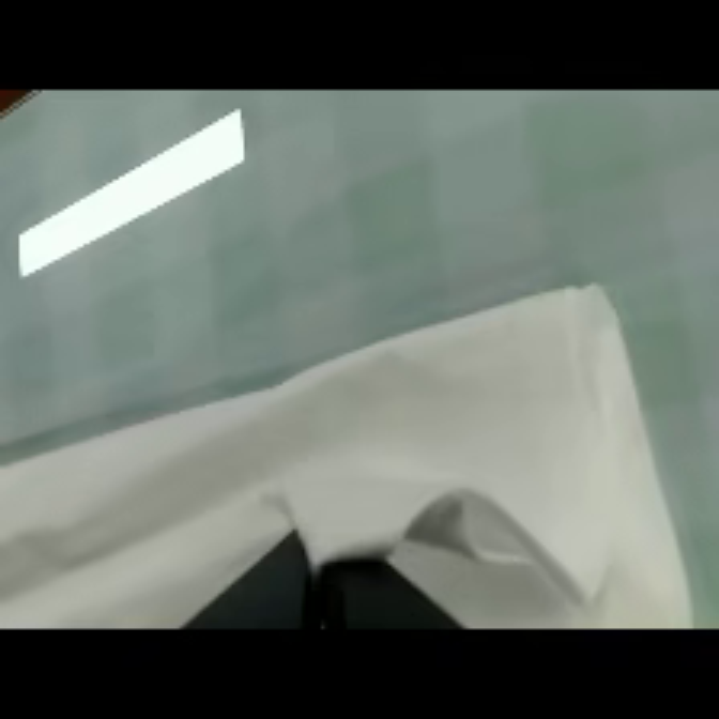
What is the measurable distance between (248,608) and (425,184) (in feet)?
0.673

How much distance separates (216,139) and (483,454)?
0.663 ft

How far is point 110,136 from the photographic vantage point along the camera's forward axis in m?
0.394

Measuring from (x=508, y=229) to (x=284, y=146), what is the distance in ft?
0.378

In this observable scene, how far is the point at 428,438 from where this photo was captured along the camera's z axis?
0.877 ft

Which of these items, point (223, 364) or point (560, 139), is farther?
point (223, 364)

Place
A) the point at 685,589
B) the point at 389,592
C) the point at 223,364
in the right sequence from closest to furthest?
1. the point at 389,592
2. the point at 685,589
3. the point at 223,364

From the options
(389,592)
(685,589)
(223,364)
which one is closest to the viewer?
(389,592)

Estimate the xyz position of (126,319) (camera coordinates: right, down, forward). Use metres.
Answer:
(-0.095, -0.042, 0.377)

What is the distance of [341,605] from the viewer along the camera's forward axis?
15.4 cm

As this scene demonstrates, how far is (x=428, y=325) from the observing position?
0.936ft

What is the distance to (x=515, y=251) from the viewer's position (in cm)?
26.9

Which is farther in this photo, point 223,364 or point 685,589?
point 223,364

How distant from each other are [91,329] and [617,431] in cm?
26.7

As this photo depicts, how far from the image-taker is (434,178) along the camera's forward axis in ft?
0.949

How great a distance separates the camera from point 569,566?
0.776ft

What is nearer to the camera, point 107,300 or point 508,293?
point 508,293

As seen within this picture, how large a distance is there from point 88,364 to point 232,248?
0.108m

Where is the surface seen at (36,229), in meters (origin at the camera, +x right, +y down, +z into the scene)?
(-0.156, -0.097, 0.419)

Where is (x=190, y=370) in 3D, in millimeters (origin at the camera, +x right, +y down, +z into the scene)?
(-57, -14, 350)

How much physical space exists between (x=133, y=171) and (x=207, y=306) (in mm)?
92

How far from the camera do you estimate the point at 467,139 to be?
0.283 metres

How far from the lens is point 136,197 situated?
379 millimetres
